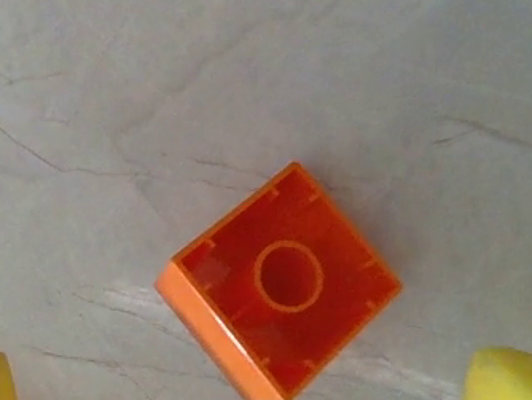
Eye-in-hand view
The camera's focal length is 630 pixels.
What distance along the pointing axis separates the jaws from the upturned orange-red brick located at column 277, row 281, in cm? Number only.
2.6
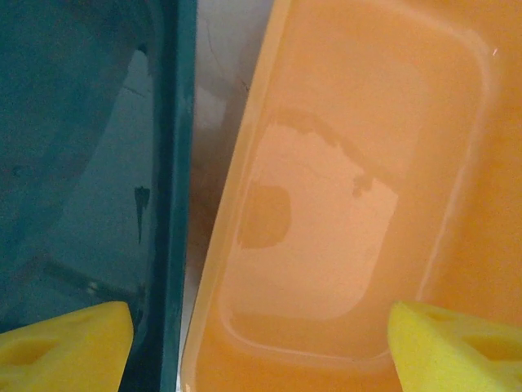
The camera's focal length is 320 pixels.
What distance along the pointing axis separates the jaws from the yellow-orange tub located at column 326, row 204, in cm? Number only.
10.1
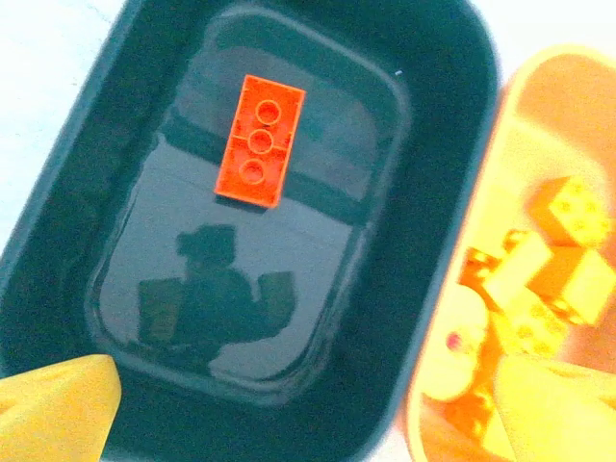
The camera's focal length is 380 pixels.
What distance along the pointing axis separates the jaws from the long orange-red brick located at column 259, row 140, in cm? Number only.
13.2
